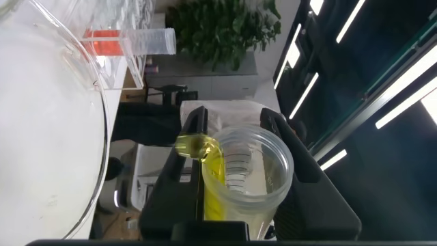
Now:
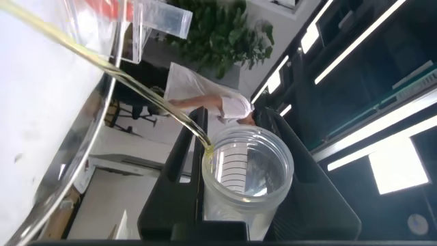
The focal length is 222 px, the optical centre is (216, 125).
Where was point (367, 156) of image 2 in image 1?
[419, 102]
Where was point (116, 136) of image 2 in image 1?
[155, 152]
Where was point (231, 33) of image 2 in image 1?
[234, 21]
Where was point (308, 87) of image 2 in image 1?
[330, 48]
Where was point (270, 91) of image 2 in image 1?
[292, 66]
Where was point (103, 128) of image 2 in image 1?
[143, 148]
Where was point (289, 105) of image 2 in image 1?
[316, 73]
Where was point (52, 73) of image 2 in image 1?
[75, 120]
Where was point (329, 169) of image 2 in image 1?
[378, 127]
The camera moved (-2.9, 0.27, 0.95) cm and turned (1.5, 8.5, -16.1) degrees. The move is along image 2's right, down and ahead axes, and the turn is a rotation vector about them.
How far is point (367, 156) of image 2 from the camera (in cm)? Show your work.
In image 1: (419, 102)
Lens distortion: small
Without the rotation = (419, 102) rotated by (-1.5, -8.5, 16.1) degrees = (364, 157)
Shift in x = 364 - 367 = -3 px, too small to triangulate
Depth ≈ 292.7 cm
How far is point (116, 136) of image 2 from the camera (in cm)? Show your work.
In image 1: (155, 152)
Lens distortion: small
Without the rotation = (155, 152) rotated by (-1.5, -8.5, 16.1) degrees = (112, 136)
Shift in x = 112 - 116 = -4 px, too small to triangulate
Depth ≈ 185.8 cm
